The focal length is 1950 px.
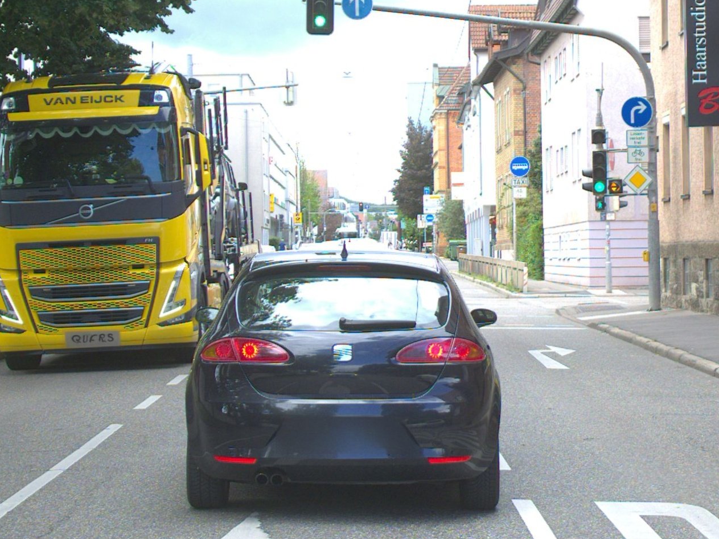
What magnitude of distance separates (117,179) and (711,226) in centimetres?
1420

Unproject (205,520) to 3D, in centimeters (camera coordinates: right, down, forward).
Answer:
(-83, 134, 1053)

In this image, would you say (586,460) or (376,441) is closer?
(376,441)

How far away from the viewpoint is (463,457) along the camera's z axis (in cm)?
1008

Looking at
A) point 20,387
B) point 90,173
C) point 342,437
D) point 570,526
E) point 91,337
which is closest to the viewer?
point 342,437

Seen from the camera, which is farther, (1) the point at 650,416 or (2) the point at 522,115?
(2) the point at 522,115

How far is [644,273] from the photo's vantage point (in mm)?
51856

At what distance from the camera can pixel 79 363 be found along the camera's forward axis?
1017 inches

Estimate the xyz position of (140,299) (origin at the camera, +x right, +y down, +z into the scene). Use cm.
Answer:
(-268, 36, 2396)

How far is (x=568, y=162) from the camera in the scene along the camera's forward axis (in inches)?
2447

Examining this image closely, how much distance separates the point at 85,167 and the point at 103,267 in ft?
8.04

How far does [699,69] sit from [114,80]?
41.5 ft

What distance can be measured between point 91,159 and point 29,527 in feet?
51.7

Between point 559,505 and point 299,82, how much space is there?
42532 mm

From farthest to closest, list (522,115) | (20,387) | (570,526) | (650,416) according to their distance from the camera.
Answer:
(522,115)
(20,387)
(650,416)
(570,526)

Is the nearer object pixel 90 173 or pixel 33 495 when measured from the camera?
pixel 33 495

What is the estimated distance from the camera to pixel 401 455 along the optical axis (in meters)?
9.98

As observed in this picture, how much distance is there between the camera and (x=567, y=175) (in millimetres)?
62311

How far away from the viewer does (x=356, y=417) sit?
9933 mm

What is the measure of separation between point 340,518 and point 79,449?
4.70 m

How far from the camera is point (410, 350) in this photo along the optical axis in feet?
32.9

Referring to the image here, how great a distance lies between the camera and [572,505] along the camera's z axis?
11.4 m

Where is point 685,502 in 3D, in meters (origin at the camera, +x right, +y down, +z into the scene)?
(1.96, 1.39, 11.70)
